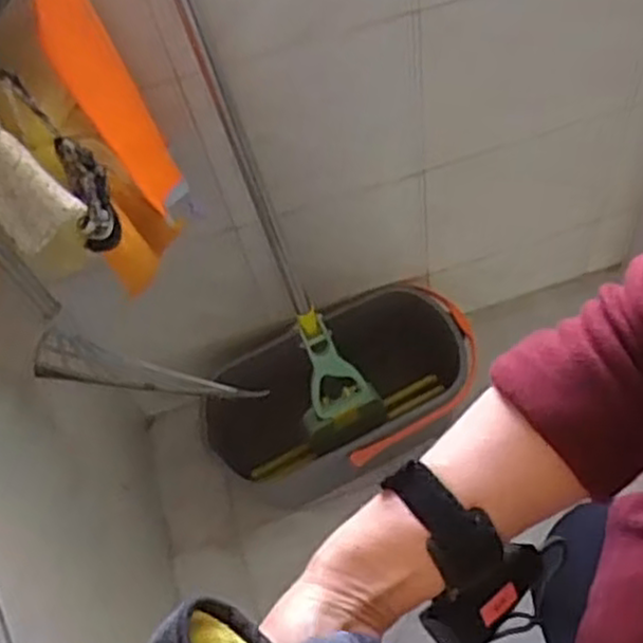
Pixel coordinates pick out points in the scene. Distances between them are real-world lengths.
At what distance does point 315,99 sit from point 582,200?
60.2cm

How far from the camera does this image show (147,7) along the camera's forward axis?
0.804m

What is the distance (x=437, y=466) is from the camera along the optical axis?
1.341ft

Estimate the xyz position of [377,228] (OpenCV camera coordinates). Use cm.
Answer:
(8.9, -14.6, 121.0)

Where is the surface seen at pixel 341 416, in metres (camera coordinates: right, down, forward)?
(0.034, 0.146, 1.248)

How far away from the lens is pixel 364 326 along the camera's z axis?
1.301 meters

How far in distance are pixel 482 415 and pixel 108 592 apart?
766 millimetres

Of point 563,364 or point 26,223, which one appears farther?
point 26,223

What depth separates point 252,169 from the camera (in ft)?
3.297

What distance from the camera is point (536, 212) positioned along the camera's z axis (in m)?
1.327

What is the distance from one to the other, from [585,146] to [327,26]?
0.543 m

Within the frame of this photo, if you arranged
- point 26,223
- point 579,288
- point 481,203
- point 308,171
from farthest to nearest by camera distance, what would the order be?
point 579,288 → point 481,203 → point 308,171 → point 26,223

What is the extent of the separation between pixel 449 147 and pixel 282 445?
0.573 metres

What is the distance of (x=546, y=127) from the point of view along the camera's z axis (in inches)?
45.68

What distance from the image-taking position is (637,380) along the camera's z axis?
0.376m

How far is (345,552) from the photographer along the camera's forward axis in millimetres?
392

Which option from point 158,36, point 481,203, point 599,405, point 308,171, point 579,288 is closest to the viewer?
point 599,405

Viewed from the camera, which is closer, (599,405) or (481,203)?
(599,405)

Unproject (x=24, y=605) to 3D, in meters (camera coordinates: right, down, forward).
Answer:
(-0.300, 0.287, 0.841)

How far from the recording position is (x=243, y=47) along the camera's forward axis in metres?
0.871

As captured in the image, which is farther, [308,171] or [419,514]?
[308,171]

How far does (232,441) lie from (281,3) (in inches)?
29.30

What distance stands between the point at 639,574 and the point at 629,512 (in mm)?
46
